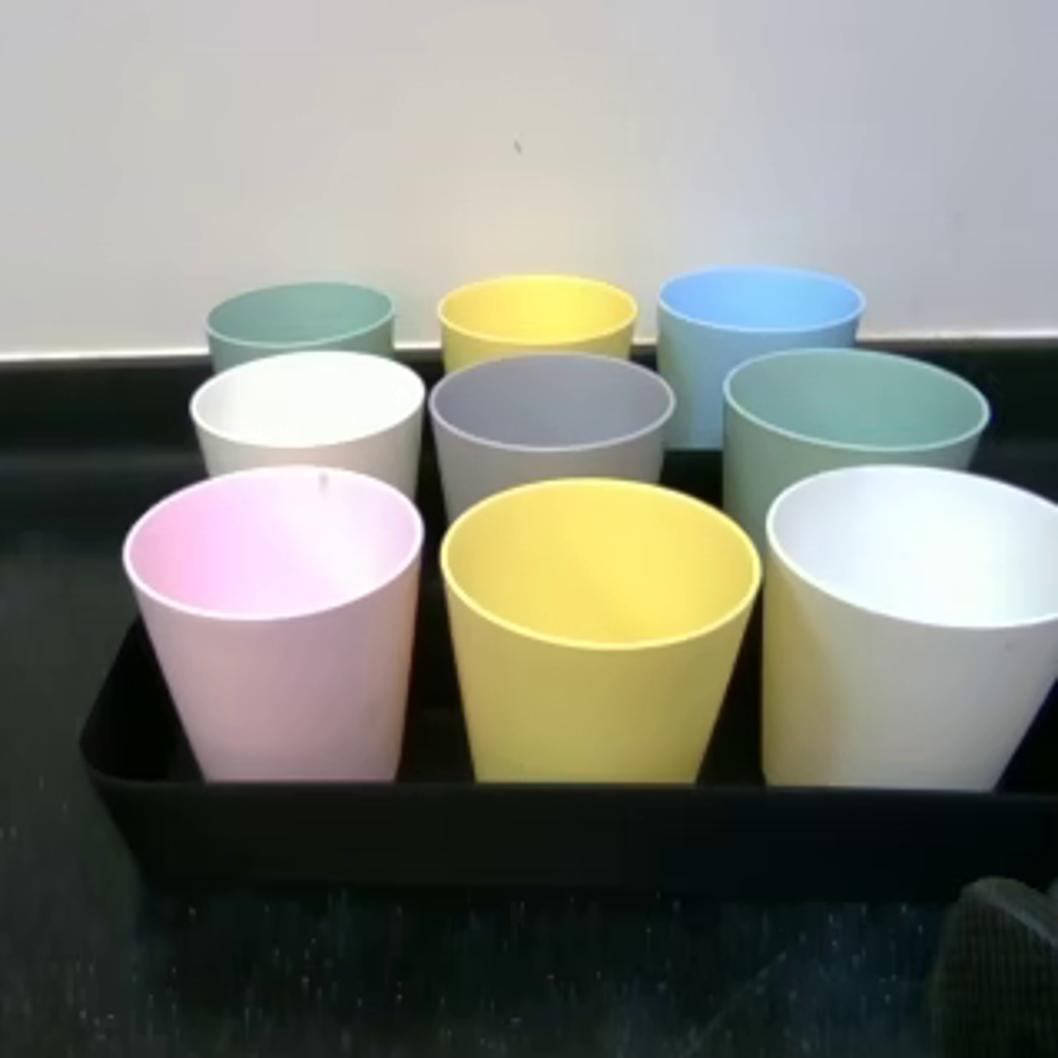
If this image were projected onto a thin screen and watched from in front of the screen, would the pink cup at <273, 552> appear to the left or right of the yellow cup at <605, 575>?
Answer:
Left.
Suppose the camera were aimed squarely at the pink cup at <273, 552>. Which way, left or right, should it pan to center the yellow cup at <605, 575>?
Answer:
Right.
